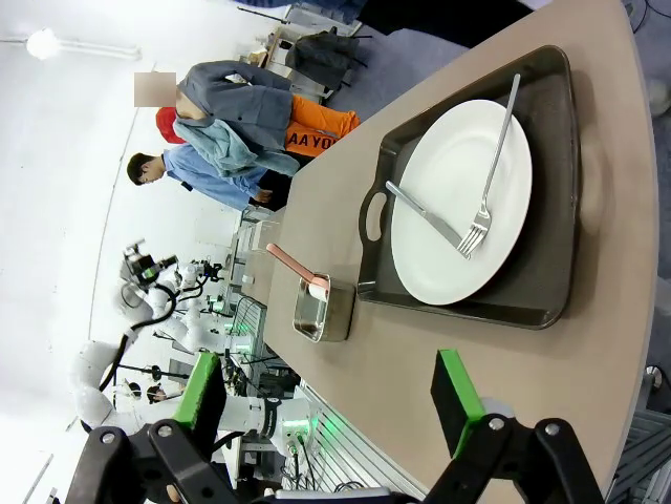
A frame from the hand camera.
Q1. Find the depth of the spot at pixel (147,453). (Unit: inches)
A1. About 3.5 in.

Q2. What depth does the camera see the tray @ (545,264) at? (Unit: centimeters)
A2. About 32.0 cm.

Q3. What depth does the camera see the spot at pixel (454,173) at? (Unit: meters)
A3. About 0.466 m.

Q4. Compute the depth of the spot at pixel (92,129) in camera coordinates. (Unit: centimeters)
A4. About 379.7 cm.

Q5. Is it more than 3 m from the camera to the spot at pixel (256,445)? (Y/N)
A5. N.

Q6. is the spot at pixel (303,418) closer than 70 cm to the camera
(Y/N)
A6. N.

